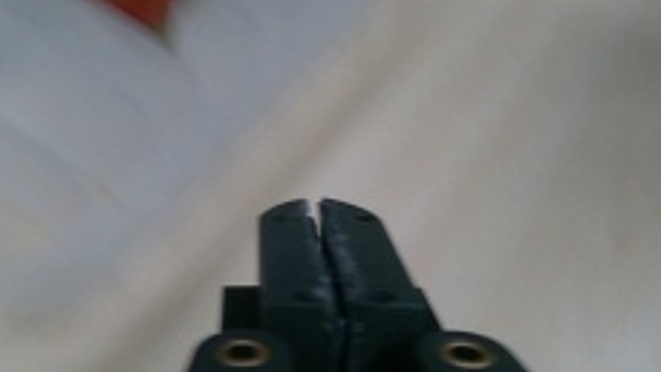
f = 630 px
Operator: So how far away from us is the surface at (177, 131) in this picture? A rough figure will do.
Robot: The distance from the camera to the surface at (177, 131) is 0.25m.
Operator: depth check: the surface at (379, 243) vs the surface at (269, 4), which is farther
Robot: Of the pair the surface at (379, 243) and the surface at (269, 4), the one farther out is the surface at (269, 4).
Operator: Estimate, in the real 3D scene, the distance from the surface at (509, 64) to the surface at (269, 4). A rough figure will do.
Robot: The surface at (509, 64) and the surface at (269, 4) are 0.11m apart.
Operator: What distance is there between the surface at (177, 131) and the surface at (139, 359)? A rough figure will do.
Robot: A straight line from the surface at (177, 131) to the surface at (139, 359) would be 0.09m long.
